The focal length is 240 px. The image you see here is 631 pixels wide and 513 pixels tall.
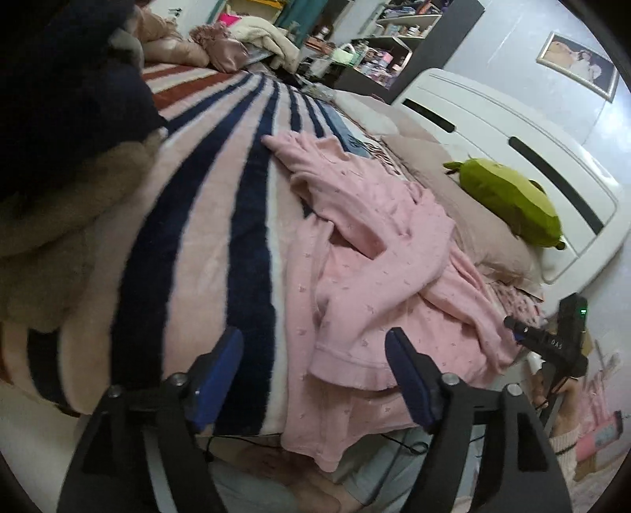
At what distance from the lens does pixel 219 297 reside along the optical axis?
14.3 centimetres

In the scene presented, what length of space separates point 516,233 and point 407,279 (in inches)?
19.82

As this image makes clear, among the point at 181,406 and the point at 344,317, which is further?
the point at 344,317

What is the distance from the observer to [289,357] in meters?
0.143

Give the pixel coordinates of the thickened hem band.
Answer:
[351,371]

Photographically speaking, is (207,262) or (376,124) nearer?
(207,262)

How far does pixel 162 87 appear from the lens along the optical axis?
14.05 inches

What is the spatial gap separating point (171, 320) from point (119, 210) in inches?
3.87

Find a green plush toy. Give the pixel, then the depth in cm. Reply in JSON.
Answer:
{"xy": [509, 201], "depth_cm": 45.5}

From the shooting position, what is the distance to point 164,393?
2.42 inches

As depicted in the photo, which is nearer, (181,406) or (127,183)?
(181,406)

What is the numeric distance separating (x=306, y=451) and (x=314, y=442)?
0.011m

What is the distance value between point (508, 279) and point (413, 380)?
0.567 meters

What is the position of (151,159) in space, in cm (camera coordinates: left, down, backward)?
(15.6, -10.3, -17.8)

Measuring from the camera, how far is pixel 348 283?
0.169 metres

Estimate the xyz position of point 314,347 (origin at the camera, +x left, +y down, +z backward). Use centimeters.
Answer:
(-0.1, 5.3, -15.4)

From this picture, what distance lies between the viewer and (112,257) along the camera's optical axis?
11.4 cm

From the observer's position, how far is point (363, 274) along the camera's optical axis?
0.182m

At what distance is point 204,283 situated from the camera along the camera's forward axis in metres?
0.144

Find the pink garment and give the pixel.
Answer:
(379,253)
